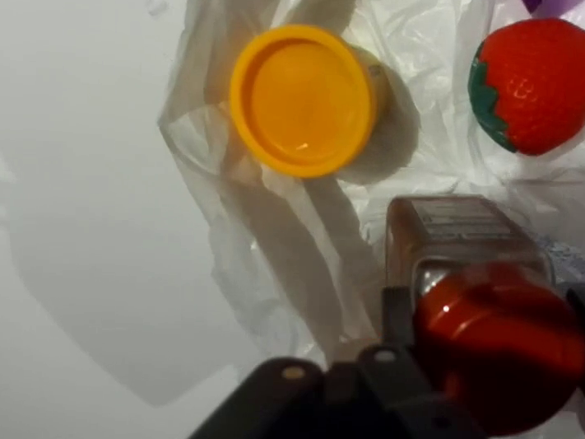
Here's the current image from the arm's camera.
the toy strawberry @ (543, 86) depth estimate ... 19 cm
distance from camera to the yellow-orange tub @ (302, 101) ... 21 cm
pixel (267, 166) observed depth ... 23 cm
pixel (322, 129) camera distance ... 21 cm
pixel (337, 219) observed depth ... 26 cm
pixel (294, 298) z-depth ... 20 cm
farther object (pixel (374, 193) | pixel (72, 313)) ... pixel (72, 313)
